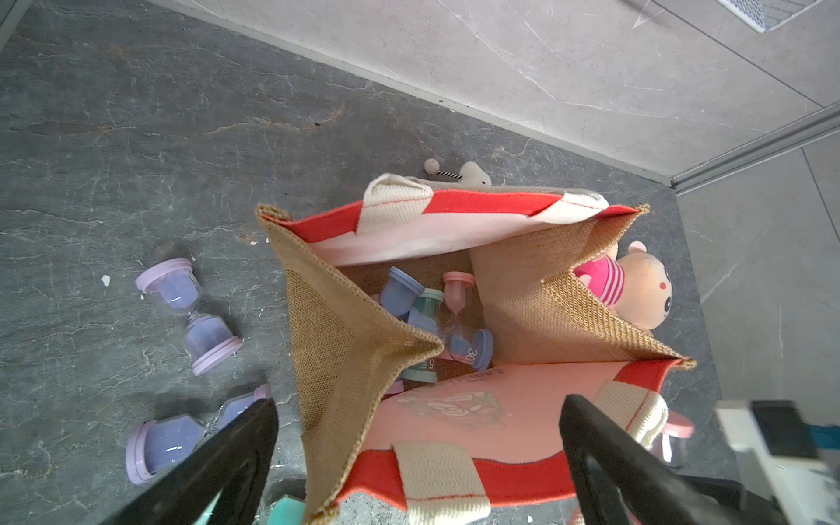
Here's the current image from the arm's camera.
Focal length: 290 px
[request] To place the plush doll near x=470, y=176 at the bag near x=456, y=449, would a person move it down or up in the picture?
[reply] Down
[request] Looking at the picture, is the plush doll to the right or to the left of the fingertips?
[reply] Right
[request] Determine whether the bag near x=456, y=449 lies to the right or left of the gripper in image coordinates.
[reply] Right
